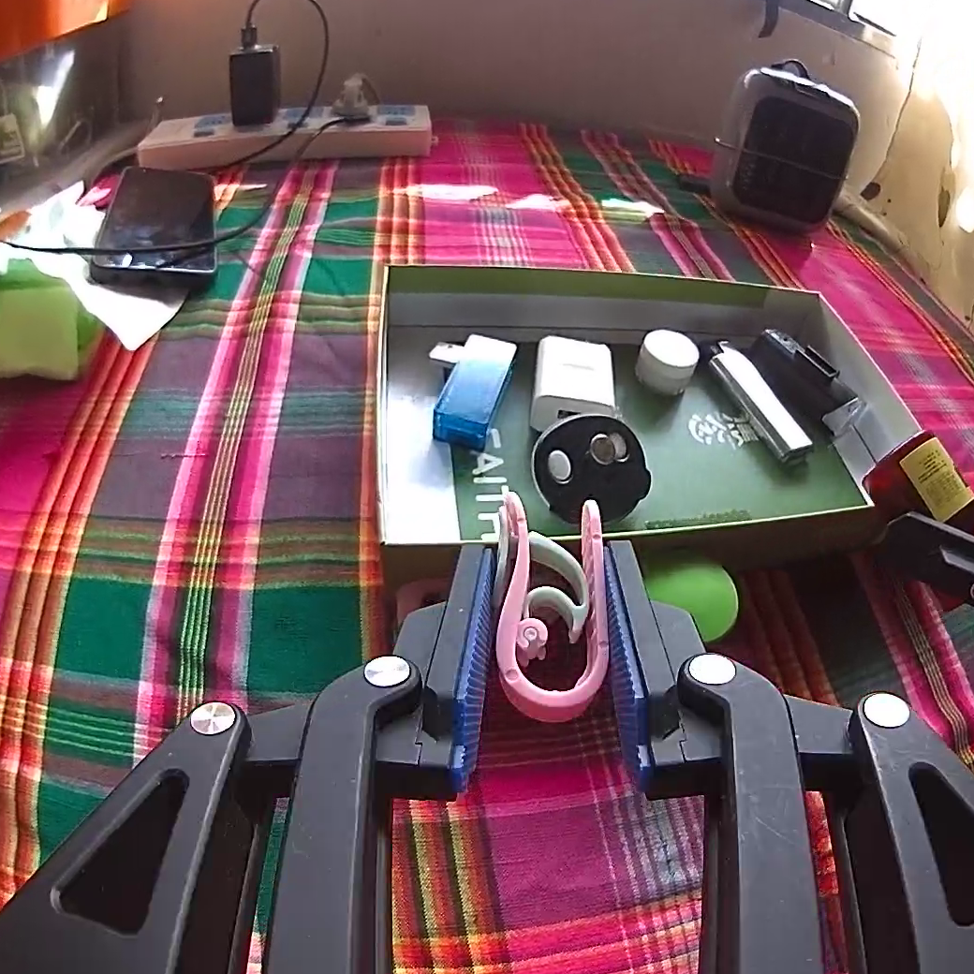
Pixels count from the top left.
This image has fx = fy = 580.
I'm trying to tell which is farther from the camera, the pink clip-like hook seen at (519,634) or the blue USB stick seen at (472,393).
the blue USB stick
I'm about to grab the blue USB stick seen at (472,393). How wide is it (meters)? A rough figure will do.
0.02m
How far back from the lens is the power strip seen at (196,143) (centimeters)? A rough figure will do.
37cm
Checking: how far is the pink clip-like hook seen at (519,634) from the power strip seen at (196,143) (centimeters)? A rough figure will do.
45cm
